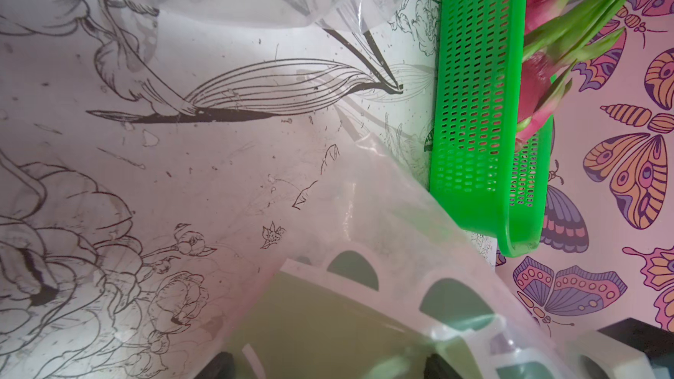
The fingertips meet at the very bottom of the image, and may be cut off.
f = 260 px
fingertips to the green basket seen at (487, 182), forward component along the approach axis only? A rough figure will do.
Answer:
195 millimetres
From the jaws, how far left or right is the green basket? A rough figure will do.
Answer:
Right by 164 millimetres
